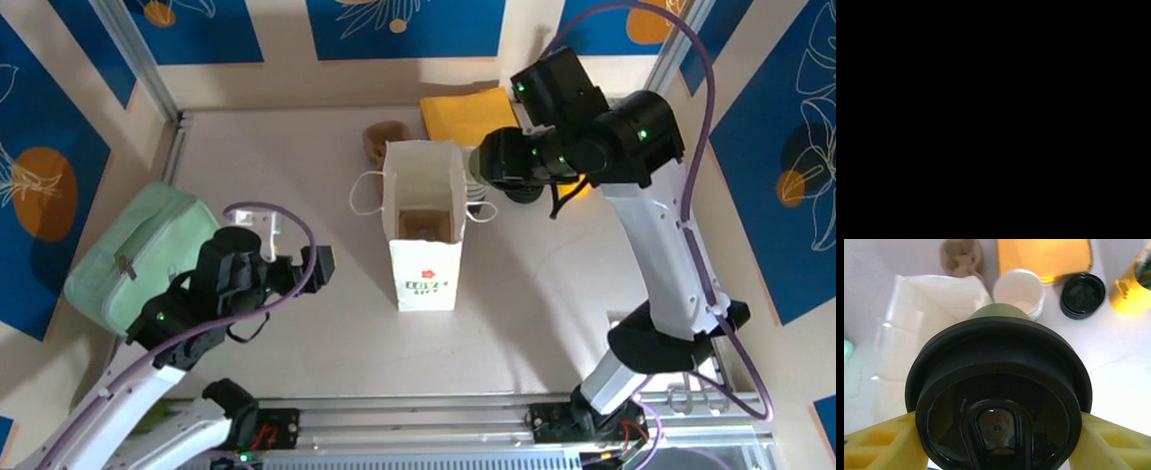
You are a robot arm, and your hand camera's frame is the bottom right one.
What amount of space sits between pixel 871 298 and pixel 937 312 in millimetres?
405

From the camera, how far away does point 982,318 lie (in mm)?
80

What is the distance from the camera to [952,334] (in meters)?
0.08

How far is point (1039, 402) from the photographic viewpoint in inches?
3.02

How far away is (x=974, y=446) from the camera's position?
8.4 centimetres

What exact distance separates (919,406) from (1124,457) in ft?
0.24

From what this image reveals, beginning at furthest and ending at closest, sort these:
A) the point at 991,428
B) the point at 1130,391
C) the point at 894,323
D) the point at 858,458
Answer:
the point at 1130,391 → the point at 894,323 → the point at 991,428 → the point at 858,458

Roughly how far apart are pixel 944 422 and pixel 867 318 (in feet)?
2.11

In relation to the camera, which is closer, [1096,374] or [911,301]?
[911,301]

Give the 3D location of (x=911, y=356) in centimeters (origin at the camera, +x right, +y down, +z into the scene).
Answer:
(-13.2, 0.3, 29.0)

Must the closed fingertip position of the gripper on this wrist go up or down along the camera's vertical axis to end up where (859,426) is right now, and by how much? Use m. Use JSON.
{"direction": "down", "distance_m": 0.171}

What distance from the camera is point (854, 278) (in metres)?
0.61

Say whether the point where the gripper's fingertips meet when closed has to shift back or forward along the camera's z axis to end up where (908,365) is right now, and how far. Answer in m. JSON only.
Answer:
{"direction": "forward", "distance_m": 0.193}

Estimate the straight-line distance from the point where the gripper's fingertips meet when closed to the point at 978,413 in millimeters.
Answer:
20

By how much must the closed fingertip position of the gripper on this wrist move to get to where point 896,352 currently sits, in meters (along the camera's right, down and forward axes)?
(-0.145, -0.037, 0.174)

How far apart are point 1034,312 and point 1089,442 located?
0.942 ft

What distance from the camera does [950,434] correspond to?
0.08m

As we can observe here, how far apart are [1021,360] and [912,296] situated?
0.26m

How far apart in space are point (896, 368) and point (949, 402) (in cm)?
23.1

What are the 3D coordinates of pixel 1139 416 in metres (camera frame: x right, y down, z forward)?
(0.309, 0.135, 0.404)

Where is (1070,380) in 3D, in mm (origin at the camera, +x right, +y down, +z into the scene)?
(33, 12, 84)

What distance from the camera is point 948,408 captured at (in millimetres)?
78

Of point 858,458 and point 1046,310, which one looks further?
point 1046,310

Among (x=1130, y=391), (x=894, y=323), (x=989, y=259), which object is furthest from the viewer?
(x=989, y=259)

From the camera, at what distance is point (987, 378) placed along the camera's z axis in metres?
0.07

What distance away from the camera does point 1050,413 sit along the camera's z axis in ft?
0.26

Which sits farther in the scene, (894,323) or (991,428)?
(894,323)
